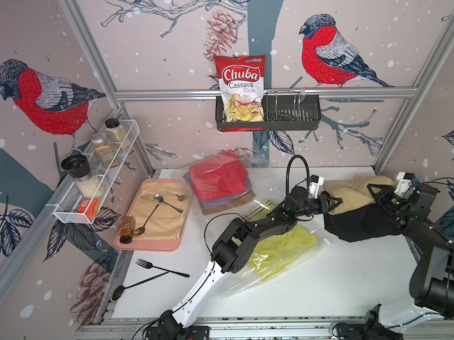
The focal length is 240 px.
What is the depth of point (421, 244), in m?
0.57
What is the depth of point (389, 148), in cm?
114.4
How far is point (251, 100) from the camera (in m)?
0.86
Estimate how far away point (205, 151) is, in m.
1.20
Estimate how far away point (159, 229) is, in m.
1.00
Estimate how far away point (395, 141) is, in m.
1.11
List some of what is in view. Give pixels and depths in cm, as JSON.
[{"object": "clear plastic vacuum bag", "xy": [217, 181], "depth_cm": 105.9}, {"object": "black wire basket", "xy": [284, 110], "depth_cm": 109.4}, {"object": "Chuba cassava chips bag", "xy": [242, 87], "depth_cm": 83.8}, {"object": "metal spoon on tray", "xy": [160, 199], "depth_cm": 109.5}, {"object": "tan cloth on tray", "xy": [161, 208], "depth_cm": 107.8}, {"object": "red folded garment", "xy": [221, 175], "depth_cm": 107.6}]
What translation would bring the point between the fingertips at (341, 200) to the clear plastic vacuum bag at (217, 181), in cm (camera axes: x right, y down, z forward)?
-49.3, -7.8, 16.1
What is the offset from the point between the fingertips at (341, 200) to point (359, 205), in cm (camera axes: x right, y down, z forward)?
6.2, 1.5, -1.1
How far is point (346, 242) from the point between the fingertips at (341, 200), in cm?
18.1
